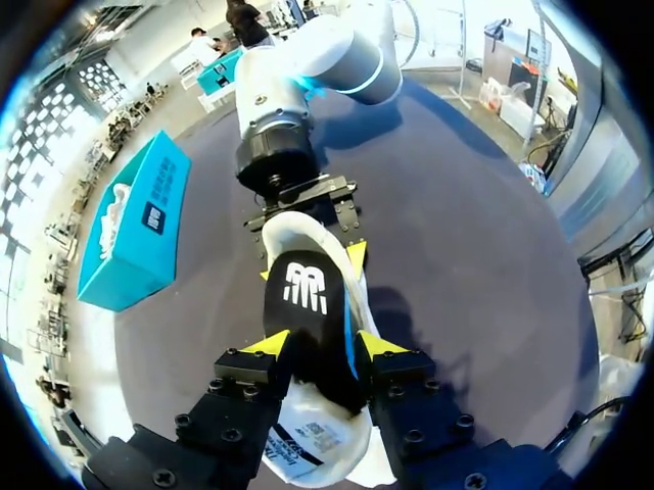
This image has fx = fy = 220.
[request] please estimate depth for the surface at (395, 217)
Answer in mm. Leave out the unit.
[reply] 267
[request] please estimate depth for the surface at (479, 274)
Answer in mm. Leave out the unit.
[reply] 212
[request] please estimate depth for the surface at (362, 69)
Answer in mm. Leave out the unit.
[reply] 198
